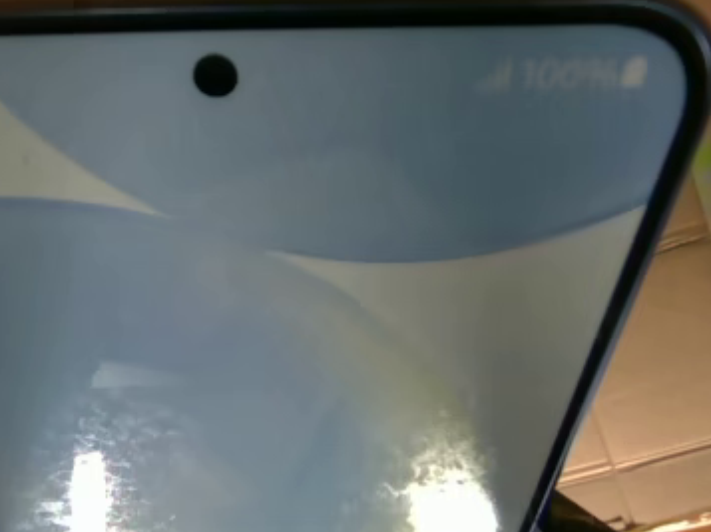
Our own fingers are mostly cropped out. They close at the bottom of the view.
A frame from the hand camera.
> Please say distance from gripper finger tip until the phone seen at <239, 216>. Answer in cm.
5.5
